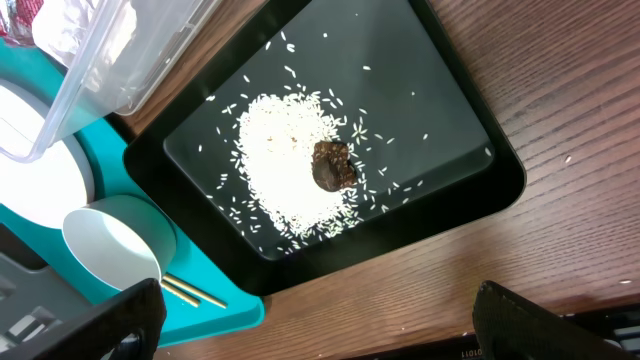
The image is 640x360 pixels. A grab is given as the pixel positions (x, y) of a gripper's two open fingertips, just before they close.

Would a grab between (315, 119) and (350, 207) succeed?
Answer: Yes

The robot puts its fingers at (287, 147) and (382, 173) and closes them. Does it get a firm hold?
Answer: Yes

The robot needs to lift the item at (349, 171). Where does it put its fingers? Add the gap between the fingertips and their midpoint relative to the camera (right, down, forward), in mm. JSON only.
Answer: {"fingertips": [[304, 170], [362, 161]], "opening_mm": 51, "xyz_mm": [13, -10, 266]}

